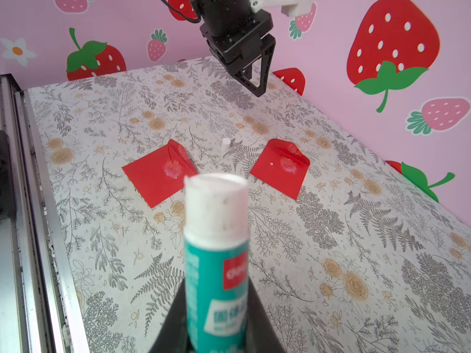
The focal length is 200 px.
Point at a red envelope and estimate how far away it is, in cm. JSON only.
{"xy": [281, 165], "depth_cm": 45.1}
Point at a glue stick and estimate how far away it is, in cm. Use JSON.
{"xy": [215, 304], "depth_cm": 5.6}
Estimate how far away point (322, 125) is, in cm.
56.7
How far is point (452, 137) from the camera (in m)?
0.404
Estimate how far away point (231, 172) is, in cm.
42.3
